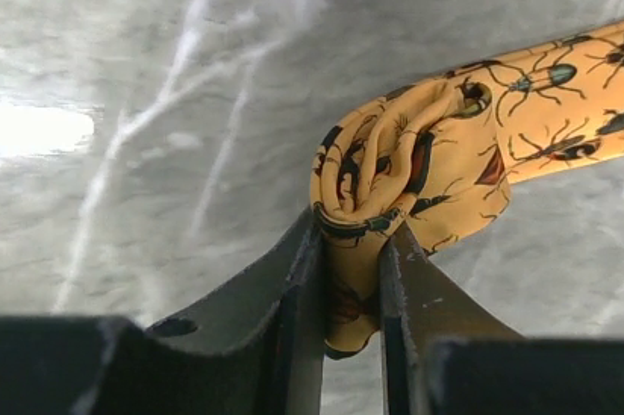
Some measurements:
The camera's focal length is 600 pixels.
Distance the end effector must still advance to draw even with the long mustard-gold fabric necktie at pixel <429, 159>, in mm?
~8 millimeters
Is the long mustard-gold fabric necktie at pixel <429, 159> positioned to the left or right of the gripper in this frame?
Right
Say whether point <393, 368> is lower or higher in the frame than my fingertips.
Lower
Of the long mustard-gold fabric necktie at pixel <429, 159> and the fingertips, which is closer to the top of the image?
The long mustard-gold fabric necktie at pixel <429, 159>
